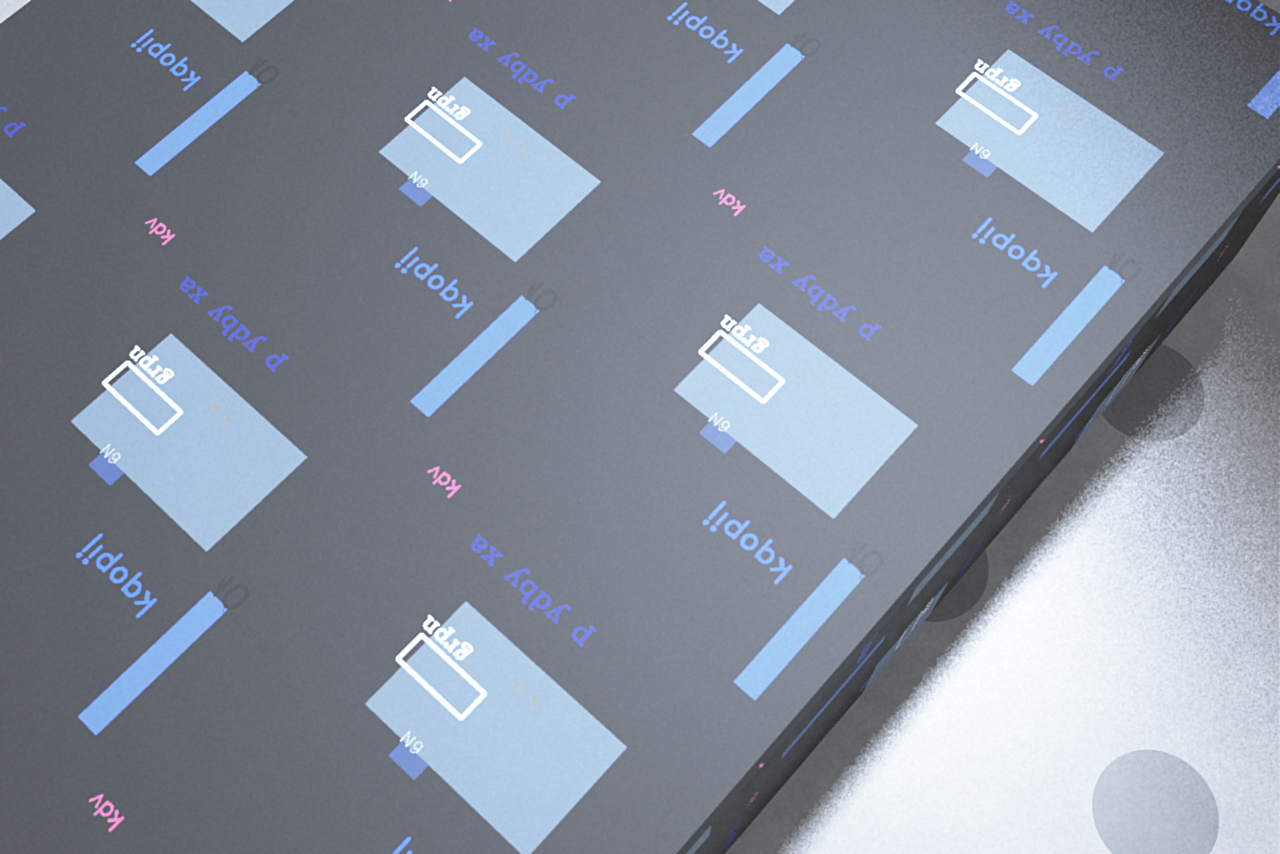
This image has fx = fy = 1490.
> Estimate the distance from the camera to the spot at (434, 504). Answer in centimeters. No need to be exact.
19 centimetres
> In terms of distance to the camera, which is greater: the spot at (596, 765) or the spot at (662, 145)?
the spot at (662, 145)
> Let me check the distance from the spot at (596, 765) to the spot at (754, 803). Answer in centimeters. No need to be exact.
4 centimetres
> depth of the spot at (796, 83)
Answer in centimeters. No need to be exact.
22 centimetres
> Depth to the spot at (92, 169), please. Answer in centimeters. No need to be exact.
21 centimetres
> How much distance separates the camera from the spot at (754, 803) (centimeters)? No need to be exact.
21 centimetres
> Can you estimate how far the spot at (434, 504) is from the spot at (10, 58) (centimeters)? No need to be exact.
10 centimetres
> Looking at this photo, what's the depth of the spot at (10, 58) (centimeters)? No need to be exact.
22 centimetres
